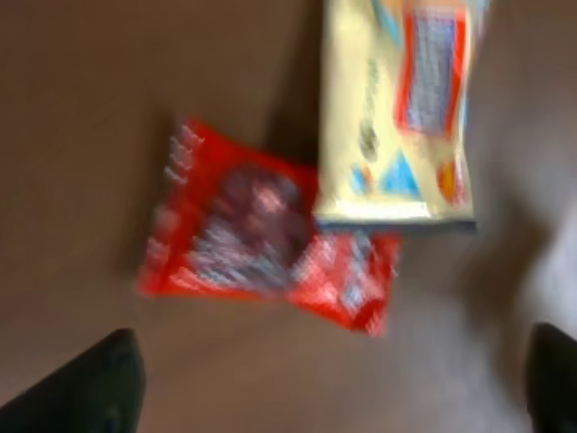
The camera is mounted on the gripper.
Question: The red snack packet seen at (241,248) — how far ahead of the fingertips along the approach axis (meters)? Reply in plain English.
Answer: Estimated 0.205 m.

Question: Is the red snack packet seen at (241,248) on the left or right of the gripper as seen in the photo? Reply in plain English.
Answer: I'd say left.

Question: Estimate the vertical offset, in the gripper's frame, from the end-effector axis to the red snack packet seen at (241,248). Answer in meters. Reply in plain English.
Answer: It's 0.119 m down in the gripper's frame.

